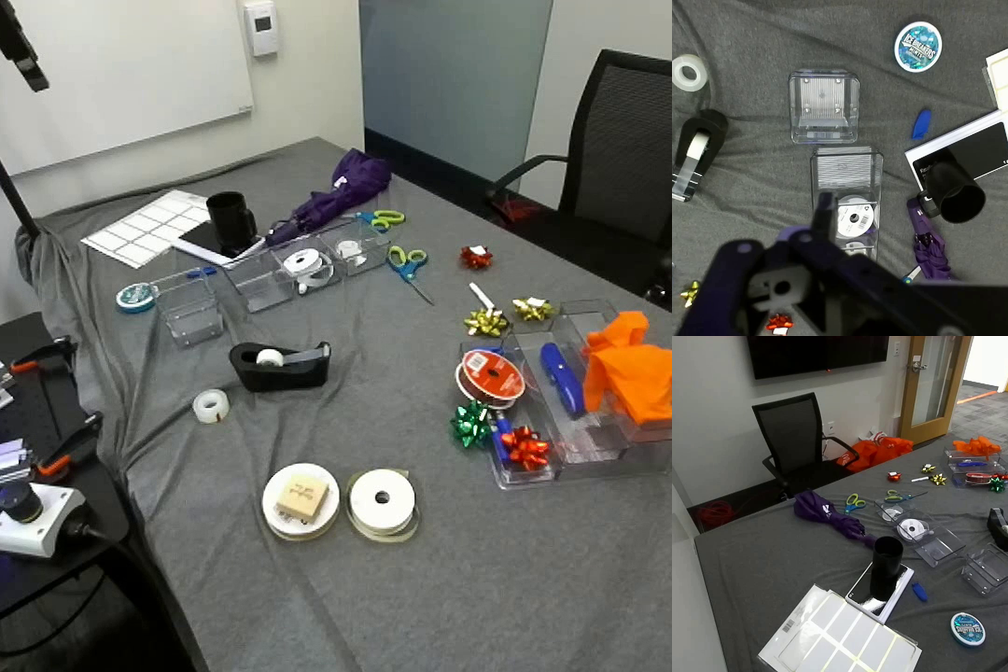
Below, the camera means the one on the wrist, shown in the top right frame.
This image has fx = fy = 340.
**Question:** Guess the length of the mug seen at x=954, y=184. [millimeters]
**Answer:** I make the mug seen at x=954, y=184 about 124 mm.

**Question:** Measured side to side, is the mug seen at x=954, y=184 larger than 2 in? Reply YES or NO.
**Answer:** YES.

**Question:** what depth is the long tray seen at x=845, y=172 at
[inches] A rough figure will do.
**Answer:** Maybe 26 in.

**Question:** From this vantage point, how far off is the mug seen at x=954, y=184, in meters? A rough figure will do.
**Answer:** About 0.59 m.

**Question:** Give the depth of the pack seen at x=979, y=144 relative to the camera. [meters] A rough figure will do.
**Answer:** 0.68 m, roughly.

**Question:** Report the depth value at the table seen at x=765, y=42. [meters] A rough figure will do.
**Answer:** It's roughly 0.54 m from the lens.

